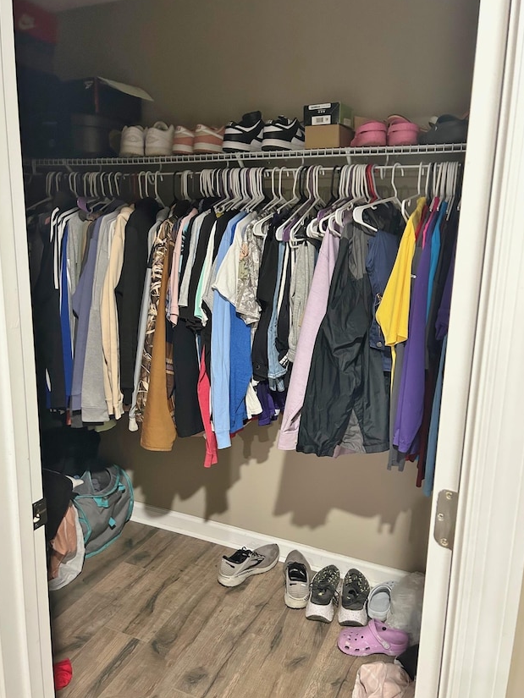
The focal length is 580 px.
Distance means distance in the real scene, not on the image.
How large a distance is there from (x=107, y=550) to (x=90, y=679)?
808mm

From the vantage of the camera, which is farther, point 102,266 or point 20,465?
point 102,266

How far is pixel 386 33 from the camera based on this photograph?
2.14 m

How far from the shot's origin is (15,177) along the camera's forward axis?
3.20 ft

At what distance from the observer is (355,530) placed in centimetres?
254

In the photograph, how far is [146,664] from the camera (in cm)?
208

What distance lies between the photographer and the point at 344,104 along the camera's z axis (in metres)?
2.21

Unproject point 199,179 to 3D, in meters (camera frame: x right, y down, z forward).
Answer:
(-0.27, -0.73, 2.52)

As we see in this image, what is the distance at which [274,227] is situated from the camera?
2.03 m

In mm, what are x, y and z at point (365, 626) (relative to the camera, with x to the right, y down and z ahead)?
(397, 1066, 2245)

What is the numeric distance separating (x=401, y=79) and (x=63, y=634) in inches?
95.7

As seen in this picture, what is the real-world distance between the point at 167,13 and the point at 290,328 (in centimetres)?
157

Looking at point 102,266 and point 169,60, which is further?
point 169,60

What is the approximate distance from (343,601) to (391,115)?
189 cm

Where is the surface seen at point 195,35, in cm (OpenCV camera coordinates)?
(-29, -134, 249)

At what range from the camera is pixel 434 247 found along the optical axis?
1.73m

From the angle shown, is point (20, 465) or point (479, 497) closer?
point (479, 497)

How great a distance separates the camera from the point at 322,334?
187 centimetres

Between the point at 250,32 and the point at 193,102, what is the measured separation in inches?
14.7

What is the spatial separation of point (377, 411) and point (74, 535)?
1465mm

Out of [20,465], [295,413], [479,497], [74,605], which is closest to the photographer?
[479,497]

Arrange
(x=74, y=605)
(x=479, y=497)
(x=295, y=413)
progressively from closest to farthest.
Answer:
1. (x=479, y=497)
2. (x=295, y=413)
3. (x=74, y=605)

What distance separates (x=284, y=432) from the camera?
1983 mm
